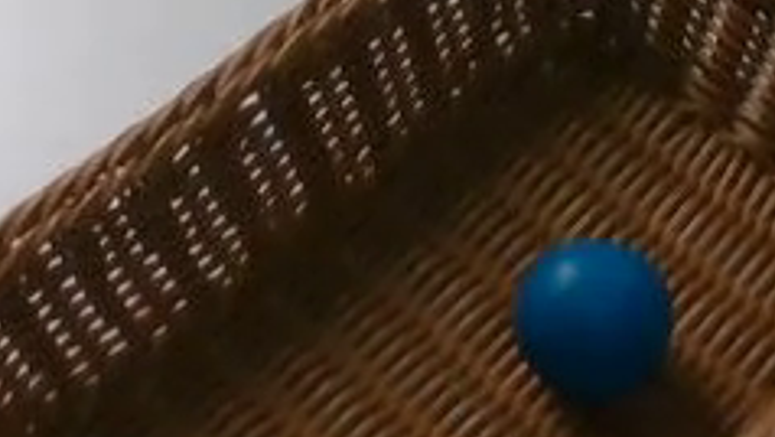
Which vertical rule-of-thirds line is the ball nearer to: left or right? right
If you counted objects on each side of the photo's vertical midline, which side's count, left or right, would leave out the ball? left
